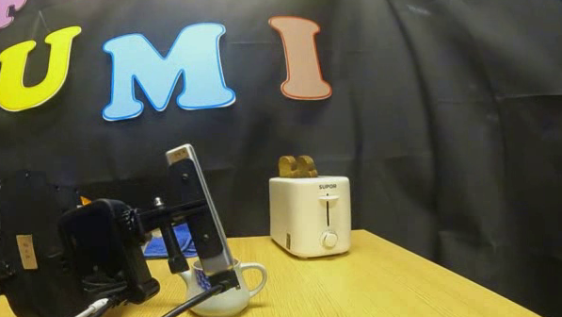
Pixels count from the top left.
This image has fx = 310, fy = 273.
Of pixel (242, 77) and the toaster at (311, 215), which is a longer way from the camera? Reply in plain English. Pixel (242, 77), I'd say.
camera to pixel (159, 278) distance pls
Reply in plain English. 42.7 cm from the camera.
Report the point-to-point distance between pixel (180, 33) and the toaster at (311, 215). Reply in plain English. 65.0 cm or so.
How far away from the viewer does pixel (144, 316) sit? Reply in plain English. The camera is 28.9 cm from pixel (144, 316).
What depth would a depth sensor at the camera report for pixel (370, 110)? Reply in plain English. Approximately 84.2 cm.
